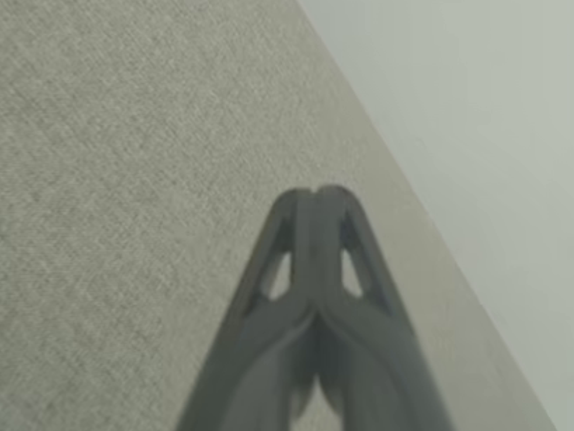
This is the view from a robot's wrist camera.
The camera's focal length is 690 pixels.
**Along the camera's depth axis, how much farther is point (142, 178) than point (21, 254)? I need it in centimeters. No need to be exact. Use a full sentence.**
The distance from the camera to point (142, 178) exceeds that to point (21, 254) by 4 centimetres.

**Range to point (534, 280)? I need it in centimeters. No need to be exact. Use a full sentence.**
Along the camera's viewing axis, point (534, 280) is 82 centimetres out.

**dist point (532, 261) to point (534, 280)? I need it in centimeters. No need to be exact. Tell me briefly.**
Straight-line distance, point (532, 261) to point (534, 280): 3 centimetres.

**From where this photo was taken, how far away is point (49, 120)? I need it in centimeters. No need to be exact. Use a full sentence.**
Point (49, 120) appears at a camera distance of 21 centimetres.

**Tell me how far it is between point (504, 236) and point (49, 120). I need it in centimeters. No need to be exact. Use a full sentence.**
The real-world distance between point (504, 236) and point (49, 120) is approximately 67 centimetres.

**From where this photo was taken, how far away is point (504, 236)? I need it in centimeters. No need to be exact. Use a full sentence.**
The camera sees point (504, 236) at a depth of 79 centimetres.

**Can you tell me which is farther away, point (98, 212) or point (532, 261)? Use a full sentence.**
Of point (98, 212) and point (532, 261), the more remote from the camera is point (532, 261).

